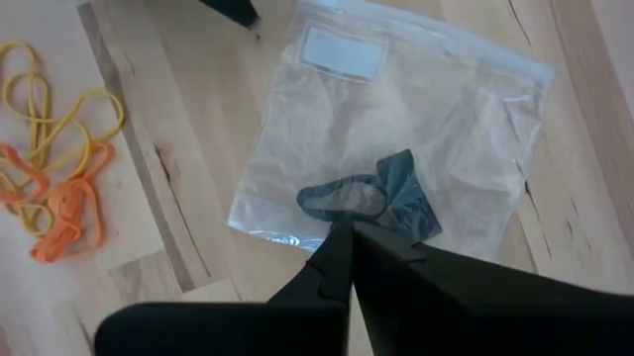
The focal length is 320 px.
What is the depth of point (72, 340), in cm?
20.6
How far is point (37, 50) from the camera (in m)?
0.204
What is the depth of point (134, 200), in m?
0.205
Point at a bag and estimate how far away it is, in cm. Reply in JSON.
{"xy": [397, 89], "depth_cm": 20.2}
